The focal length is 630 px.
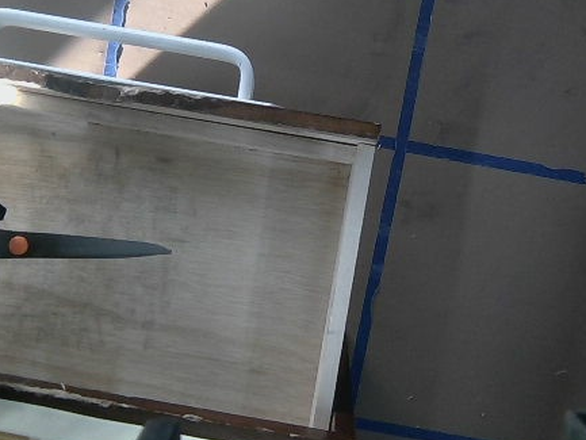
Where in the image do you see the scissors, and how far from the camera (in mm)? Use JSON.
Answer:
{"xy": [76, 248], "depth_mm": 366}

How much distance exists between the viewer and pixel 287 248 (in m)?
0.398

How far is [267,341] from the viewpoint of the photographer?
1.315ft

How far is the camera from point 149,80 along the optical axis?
0.508m

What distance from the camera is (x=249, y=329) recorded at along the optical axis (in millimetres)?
401

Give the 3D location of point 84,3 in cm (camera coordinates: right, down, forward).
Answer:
(-16.6, -17.3, 50.3)

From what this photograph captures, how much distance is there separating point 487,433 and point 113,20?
0.457 meters

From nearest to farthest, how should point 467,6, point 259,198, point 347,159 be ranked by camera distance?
1. point 347,159
2. point 259,198
3. point 467,6

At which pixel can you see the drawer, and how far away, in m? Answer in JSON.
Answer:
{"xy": [264, 278], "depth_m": 0.399}

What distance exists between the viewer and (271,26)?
1.625 feet

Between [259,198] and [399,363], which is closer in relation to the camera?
[259,198]

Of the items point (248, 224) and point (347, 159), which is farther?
point (248, 224)

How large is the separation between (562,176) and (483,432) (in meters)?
0.222

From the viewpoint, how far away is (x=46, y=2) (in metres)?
0.505

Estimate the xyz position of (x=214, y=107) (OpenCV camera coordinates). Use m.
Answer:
(-0.041, -0.059, 0.330)

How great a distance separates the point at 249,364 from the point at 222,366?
1.7cm

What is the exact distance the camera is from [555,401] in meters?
0.517

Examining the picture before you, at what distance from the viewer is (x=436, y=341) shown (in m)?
0.518

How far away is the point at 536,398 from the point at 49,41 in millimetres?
494
